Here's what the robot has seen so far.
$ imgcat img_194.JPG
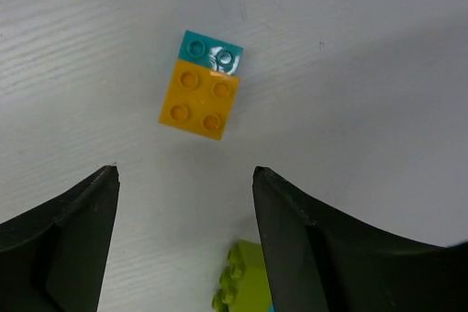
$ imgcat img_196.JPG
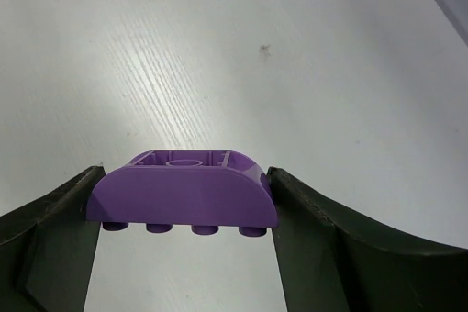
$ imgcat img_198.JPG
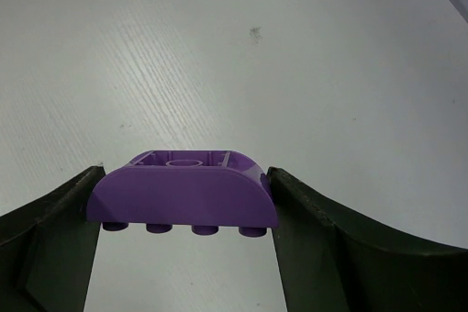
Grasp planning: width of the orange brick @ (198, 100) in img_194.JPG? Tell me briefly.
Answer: Probably around 3.1 centimeters.
